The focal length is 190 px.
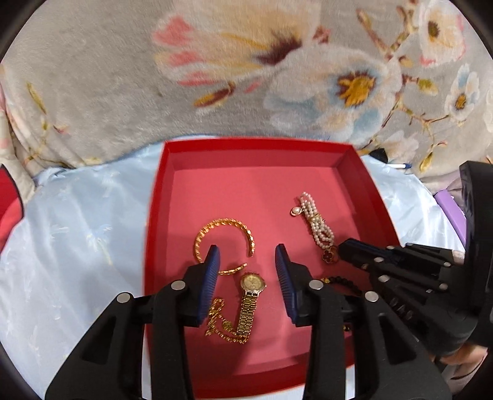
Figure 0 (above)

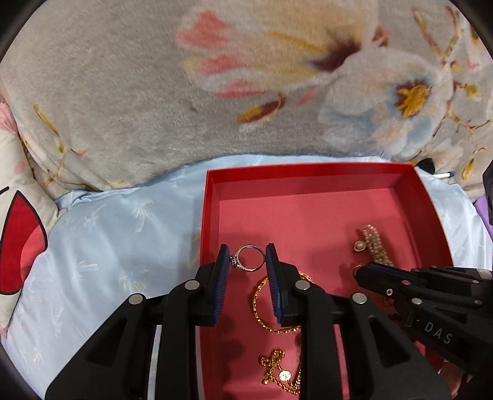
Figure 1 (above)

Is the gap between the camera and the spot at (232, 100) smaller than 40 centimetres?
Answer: yes
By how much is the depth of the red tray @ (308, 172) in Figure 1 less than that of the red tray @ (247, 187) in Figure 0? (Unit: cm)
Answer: 4.9
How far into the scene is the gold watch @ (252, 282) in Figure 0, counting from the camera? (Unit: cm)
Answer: 16.0
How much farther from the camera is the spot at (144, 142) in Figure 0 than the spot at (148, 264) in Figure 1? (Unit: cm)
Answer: 8.5
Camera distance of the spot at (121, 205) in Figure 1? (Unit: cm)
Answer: 22.7
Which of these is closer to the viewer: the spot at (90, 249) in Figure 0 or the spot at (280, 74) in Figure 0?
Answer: spot at (90, 249) in Figure 0
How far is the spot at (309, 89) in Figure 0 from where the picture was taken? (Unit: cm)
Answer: 21.0
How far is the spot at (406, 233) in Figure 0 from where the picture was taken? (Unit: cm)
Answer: 21.7
